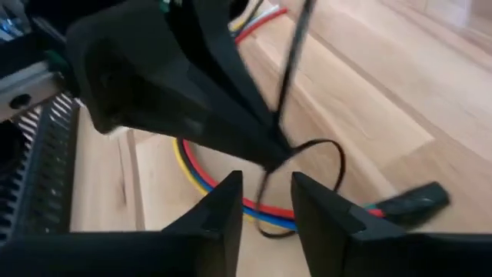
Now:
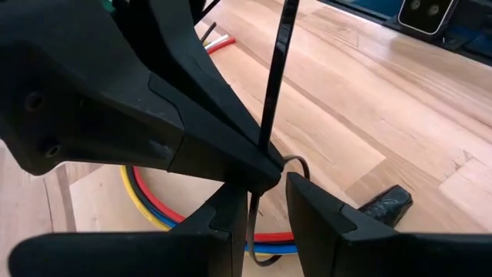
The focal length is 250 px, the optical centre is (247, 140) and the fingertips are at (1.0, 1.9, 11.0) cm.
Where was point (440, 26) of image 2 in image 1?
out of view
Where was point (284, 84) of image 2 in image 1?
[332, 56]
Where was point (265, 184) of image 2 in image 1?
[274, 163]
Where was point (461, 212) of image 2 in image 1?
out of view
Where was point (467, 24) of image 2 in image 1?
out of view
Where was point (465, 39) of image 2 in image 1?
out of view
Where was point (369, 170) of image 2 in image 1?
[411, 150]
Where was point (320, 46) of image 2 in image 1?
[379, 11]
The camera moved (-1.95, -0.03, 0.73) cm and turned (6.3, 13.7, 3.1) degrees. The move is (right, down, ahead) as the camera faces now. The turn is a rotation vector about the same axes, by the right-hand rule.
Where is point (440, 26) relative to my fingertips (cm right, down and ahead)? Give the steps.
Match in image 1: out of view, so can't triangulate
Estimated depth: about 23.1 cm
Right of the camera: about 18.0 cm
Down from the camera: about -10.7 cm
Offset = (right, down, depth) - fingertips = (18.0, -10.7, 23.1) - (1.0, 1.9, 11.0) = (17.0, -12.6, 12.1) cm
Would the fingertips close on that exact spot? no
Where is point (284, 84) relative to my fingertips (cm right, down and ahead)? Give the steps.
Match in image 1: (332, 56)
Lens distortion: small
Corrected for the turn = (332, 56) rotated by (-6.3, -13.7, -3.1) degrees = (264, 86)
Shift in x = 264 - 284 = -20 px
Pixels from centre = 264 - 247 = 17 px
Depth = (focal length * move right - pixels from centre * move ahead) / shift = (250 * (-1.95) - 17 * 0.73) / (-20) = (-487.5 - 12.41) / (-20) = -499.91 / (-20) = 25.0 cm
Right of the camera = (x - centre x) * depth / focal length = (284 - 247) * 25.0 / 250 = 3.7 cm
Down from the camera = (y - centre y) * depth / focal length = (84 - 140) * 25.0 / 250 = -5.6 cm
Offset = (right, down, depth) - fingertips = (3.7, -5.6, 25.0) - (1.0, 1.9, 11.0) = (2.7, -7.5, 14.0) cm
Would the fingertips close on that exact spot? no
